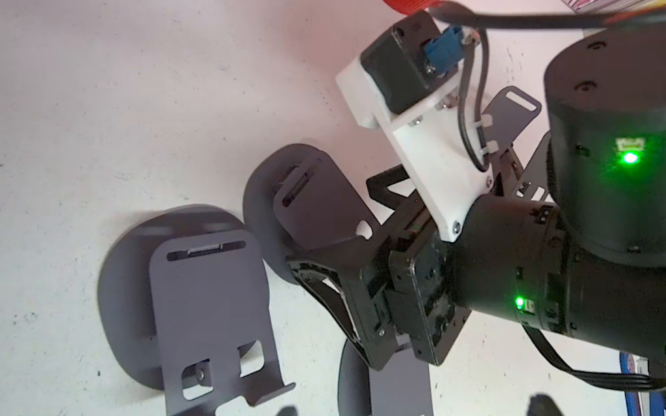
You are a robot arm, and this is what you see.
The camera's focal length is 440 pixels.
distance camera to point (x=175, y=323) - 21.6cm
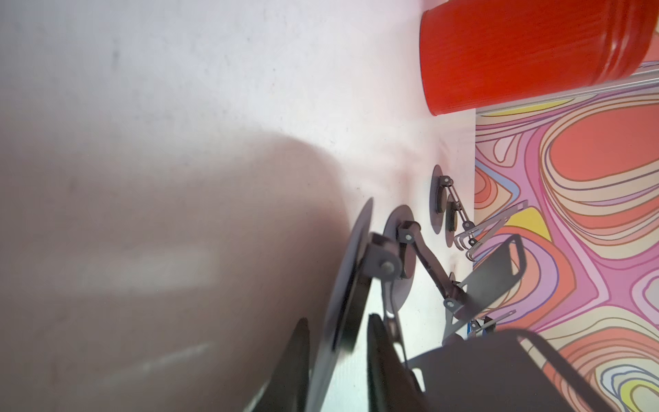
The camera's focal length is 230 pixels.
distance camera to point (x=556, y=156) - 62.2cm
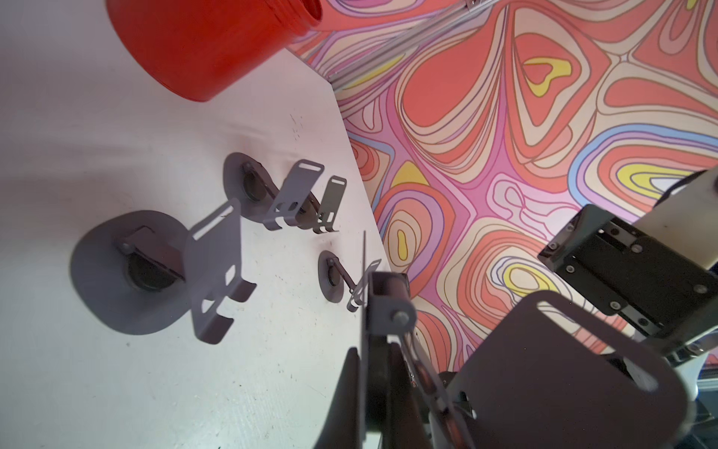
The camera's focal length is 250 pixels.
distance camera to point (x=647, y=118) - 57.9cm
